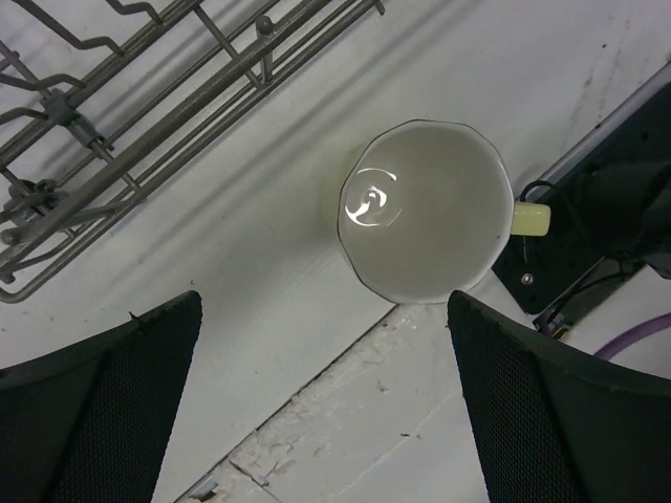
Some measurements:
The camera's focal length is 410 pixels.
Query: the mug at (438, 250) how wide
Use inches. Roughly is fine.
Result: About 3in
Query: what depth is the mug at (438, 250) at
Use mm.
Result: About 213mm
